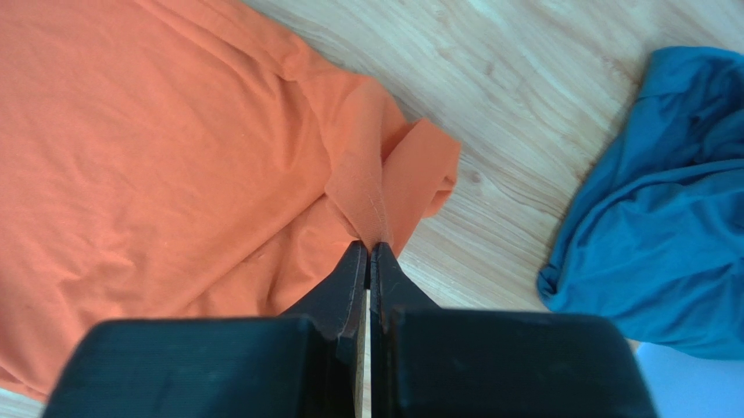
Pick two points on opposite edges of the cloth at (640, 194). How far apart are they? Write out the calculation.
Real size ≈ 22.5 cm
Opposite edges: (640, 90), (640, 340)
Size in pixels = 340 − 90 = 250 px
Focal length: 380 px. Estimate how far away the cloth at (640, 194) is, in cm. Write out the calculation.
Distance = focal length × real size / size in pixels = 380 × 22.5 / 250 = 34.2 cm
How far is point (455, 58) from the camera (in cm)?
27.7
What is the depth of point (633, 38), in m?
0.299
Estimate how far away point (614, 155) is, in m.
0.306
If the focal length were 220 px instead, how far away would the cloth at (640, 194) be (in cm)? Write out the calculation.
Distance = focal length × real size / size in pixels = 220 × 22.5 / 250 = 19.8 cm
